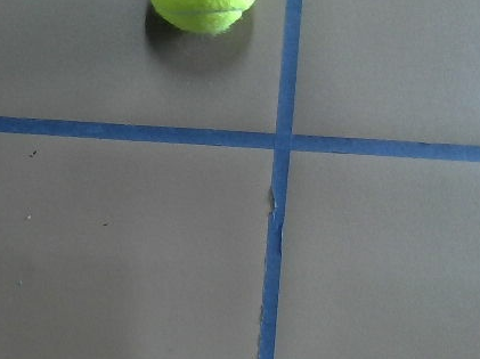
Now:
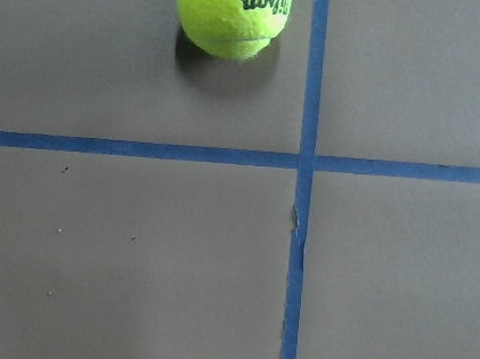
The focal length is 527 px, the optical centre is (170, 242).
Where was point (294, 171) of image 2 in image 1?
[271, 152]
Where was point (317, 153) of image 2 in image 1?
[294, 132]
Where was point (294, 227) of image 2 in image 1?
[271, 210]
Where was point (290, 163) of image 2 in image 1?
[266, 143]
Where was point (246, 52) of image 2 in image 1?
[217, 26]
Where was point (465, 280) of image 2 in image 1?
[448, 261]
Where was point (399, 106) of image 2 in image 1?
[378, 82]
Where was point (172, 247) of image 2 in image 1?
[146, 233]
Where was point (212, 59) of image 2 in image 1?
[182, 34]
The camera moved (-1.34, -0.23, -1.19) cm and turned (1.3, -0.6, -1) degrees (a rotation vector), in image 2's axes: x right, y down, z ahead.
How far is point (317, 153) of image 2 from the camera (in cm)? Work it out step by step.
In image 1: (294, 132)
Lens distortion: small
With the camera's turn undone = (294, 132) rotated by (-1.3, 0.6, 1) degrees = (301, 146)
Shift in x = 301 - 317 = -16 px
Pixels from centre = 301 - 170 = 131 px
Depth = (focal length · move right - pixels from centre · move ahead) / shift = (527 · (-1.34) - 131 · (-1.19)) / (-16) = (-706.18 - (-155.89)) / (-16) = -550.29 / (-16) = 34.4 cm
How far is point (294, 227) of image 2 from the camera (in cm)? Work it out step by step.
In image 1: (271, 210)
Lens distortion: small
With the camera's turn undone = (271, 210) rotated by (-1.3, 0.6, 1) degrees = (277, 224)
Shift in x = 277 - 294 = -17 px
Pixels from centre = 277 - 170 = 107 px
Depth = (focal length · move right - pixels from centre · move ahead) / shift = (527 · (-1.34) - 107 · (-1.19)) / (-17) = (-706.18 - (-127.33)) / (-17) = -578.85 / (-17) = 34.1 cm
